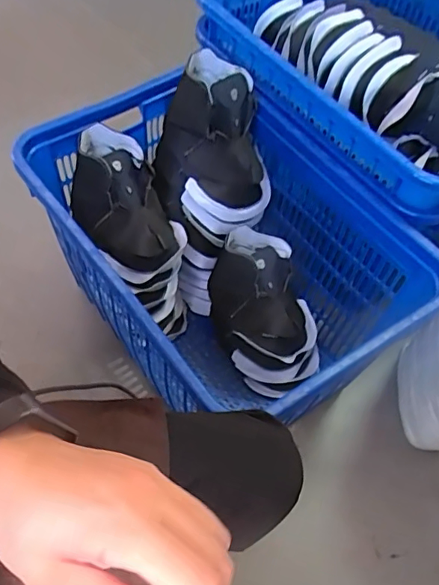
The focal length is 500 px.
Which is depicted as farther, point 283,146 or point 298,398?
point 283,146

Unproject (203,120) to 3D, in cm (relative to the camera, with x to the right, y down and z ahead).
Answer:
(-4.1, -30.9, 108.2)

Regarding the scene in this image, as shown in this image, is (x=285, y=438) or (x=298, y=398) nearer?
(x=285, y=438)

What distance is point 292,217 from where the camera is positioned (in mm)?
1246

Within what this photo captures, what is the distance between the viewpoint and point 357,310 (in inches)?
45.12

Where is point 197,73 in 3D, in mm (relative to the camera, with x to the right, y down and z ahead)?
(-55, -411, 1139)

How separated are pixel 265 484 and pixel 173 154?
76.5cm

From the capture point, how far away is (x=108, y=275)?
852mm

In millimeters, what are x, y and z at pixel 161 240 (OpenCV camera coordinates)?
(-122, -86, 1040)

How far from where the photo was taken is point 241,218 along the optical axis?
1158 mm

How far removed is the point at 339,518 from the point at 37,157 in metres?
0.967

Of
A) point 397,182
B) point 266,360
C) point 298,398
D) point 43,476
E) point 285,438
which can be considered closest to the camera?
point 43,476

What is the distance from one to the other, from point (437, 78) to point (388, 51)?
13.0 centimetres

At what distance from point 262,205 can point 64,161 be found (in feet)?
1.422

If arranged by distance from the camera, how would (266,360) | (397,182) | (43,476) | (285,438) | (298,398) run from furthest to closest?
(266,360), (397,182), (298,398), (285,438), (43,476)

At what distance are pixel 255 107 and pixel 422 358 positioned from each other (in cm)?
61.3

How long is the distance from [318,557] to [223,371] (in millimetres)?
456

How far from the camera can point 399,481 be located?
106.8 centimetres

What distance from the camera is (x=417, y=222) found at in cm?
102.5

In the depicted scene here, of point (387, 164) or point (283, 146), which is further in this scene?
point (283, 146)

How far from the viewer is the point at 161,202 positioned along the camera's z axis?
118.8 centimetres

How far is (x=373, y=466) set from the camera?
3.557ft

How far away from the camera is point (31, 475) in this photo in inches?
8.53
